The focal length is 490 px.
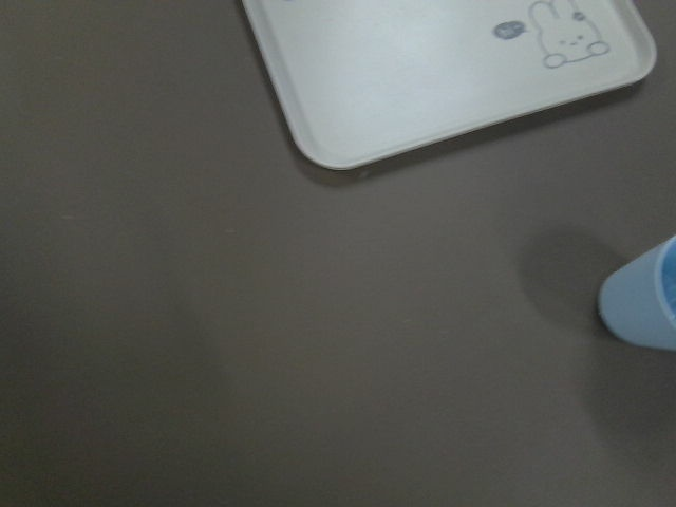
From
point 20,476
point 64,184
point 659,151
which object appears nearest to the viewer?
point 20,476

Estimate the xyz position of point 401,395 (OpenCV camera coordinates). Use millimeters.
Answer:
(44, 96, 340)

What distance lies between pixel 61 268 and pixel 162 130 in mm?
125

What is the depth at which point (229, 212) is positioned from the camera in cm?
36.4

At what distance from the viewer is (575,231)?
37.1 centimetres

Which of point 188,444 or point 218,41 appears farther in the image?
point 218,41

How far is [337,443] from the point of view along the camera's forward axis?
331mm

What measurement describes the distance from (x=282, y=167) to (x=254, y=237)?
58mm

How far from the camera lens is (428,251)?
0.36 meters

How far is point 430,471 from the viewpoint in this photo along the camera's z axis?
32.9 centimetres

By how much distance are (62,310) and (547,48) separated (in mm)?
426

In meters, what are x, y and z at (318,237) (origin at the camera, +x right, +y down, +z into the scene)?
(-0.015, -0.014, 0.362)

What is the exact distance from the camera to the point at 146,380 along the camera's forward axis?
0.34 m

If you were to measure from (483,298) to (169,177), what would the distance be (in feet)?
0.81

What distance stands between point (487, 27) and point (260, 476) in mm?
387

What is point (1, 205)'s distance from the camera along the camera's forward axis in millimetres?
359

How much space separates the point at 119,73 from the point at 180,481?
306mm

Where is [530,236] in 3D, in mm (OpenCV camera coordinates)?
(144, -15, 369)

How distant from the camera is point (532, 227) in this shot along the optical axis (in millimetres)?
370

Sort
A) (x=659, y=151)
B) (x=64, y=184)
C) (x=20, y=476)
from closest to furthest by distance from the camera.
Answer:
1. (x=20, y=476)
2. (x=64, y=184)
3. (x=659, y=151)

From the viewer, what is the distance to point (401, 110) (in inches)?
15.21

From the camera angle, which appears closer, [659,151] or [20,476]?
[20,476]

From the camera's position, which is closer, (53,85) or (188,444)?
(188,444)
